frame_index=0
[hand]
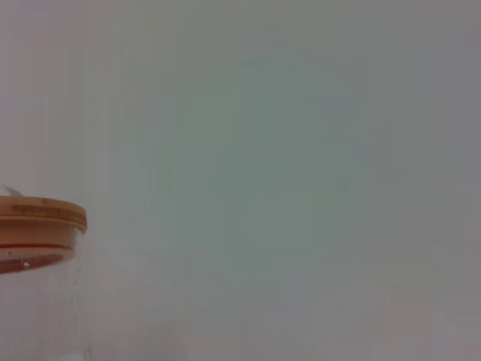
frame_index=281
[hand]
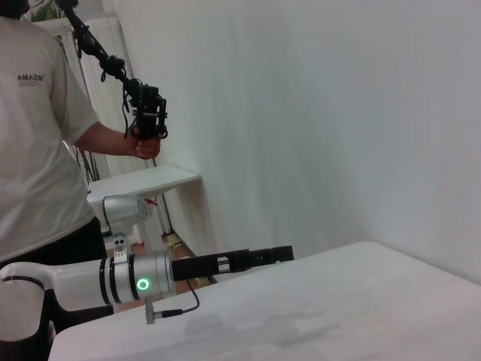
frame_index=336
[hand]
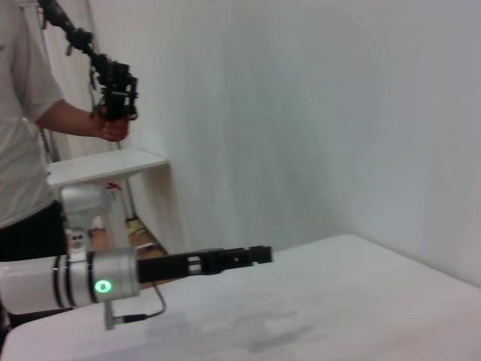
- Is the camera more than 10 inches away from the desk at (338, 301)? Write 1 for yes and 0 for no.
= 1
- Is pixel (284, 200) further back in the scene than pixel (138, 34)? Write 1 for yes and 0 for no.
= 0
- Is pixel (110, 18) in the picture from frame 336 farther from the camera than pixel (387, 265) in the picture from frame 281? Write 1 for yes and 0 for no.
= 1
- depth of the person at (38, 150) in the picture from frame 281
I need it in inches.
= 42.4
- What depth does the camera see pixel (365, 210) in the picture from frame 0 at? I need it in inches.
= 17.6
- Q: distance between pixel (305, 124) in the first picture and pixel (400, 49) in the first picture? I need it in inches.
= 4.7
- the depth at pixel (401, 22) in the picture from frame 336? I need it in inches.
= 25.2
